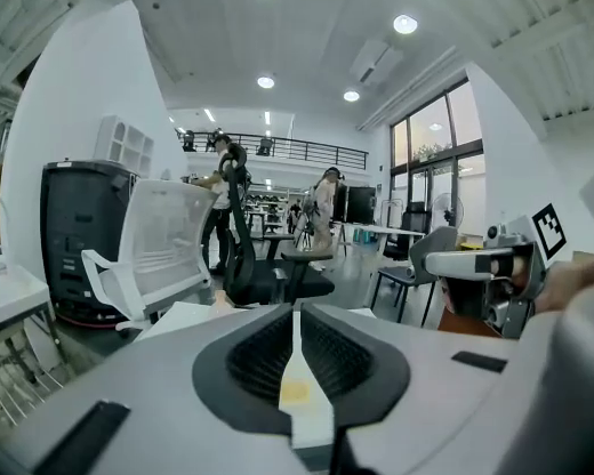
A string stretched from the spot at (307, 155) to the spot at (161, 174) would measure four hundred eighty-eight centimetres.
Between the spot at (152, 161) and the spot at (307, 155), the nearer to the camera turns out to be the spot at (152, 161).
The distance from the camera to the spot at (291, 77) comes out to four hundred twenty-two centimetres.
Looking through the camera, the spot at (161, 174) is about two hundred seventy-six centimetres away.
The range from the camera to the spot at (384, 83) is four hundred two centimetres.
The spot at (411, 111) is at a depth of four hundred eleven centimetres.
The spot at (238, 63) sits three hundred sixty-five centimetres from the camera.
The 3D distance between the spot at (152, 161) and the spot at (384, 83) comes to six hundred eighty-four centimetres.
